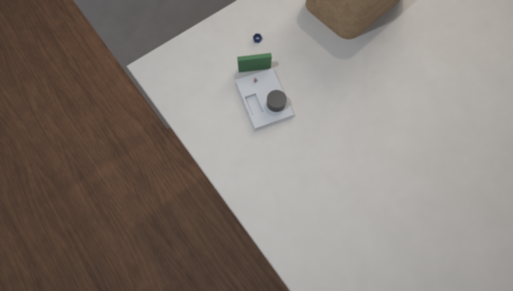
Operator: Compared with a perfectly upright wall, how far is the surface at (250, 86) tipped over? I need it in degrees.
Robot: Approximately 90 deg.
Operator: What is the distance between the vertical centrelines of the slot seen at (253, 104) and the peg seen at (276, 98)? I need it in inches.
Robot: Approximately 2 inches.
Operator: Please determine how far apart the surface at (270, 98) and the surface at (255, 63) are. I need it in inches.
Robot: Approximately 4 inches.
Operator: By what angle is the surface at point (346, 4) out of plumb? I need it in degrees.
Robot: Approximately 0 deg.
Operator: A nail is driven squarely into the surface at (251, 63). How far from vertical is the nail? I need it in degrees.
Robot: Approximately 90 deg.
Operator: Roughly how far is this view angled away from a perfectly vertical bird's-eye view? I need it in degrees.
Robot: Approximately 19 deg.
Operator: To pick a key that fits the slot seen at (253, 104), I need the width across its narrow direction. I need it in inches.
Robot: Approximately 1 inch.
